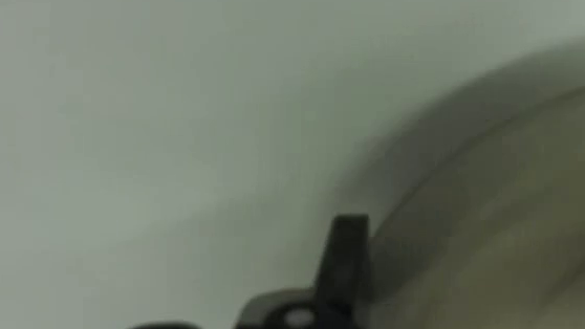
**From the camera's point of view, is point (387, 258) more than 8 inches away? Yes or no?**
no

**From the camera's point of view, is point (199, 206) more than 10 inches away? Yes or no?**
no

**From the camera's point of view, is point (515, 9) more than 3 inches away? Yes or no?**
yes

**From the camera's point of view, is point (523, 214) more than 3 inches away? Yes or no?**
yes

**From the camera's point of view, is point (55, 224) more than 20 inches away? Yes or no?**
no

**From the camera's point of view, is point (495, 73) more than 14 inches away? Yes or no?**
no

